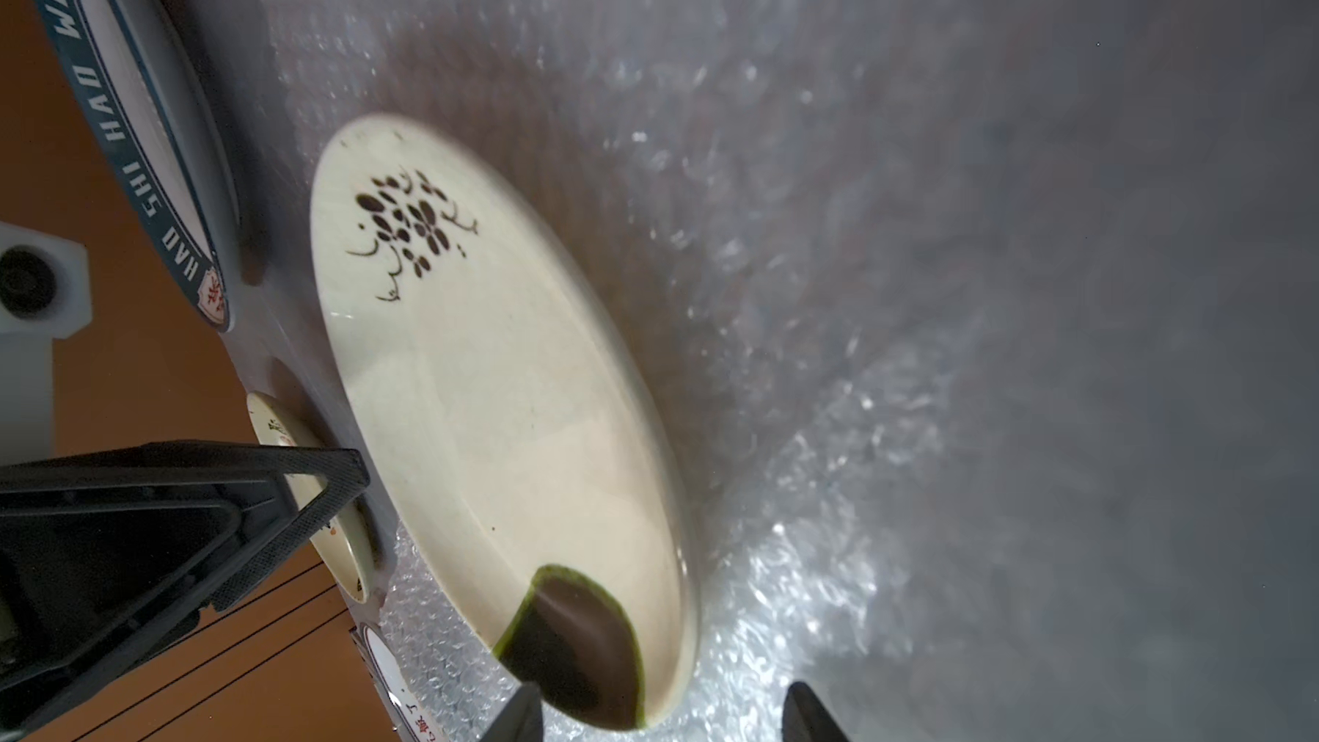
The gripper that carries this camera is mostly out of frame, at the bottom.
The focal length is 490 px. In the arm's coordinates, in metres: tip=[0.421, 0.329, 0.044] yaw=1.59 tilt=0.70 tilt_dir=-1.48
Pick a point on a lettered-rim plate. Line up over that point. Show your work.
Lettered-rim plate: at (149, 152)
Going straight down, the gripper lands at: (748, 615)
Error right in the picture: about -0.416 m
Error up in the picture: about 0.082 m
Picture right, in the arm's axes = (cos(yaw), sin(yaw)) = (cos(1.59), sin(1.59)) = (-0.019, 1.000)
Picture up, in the arm's axes = (-sin(yaw), cos(yaw)) = (-1.000, -0.019)
Move = error right * picture right + error up * picture up = -0.416 * (-0.019, 1.000) + 0.082 * (-1.000, -0.019) = (-0.074, -0.418) m
Target = tip + move = (0.421, 0.329) + (-0.074, -0.418) = (0.347, -0.089) m
Length of the move = sqrt((-0.074)^2 + (-0.418)^2) = 0.424 m
Lined up already (within 0.02 m)? 0.424 >= 0.02, so no
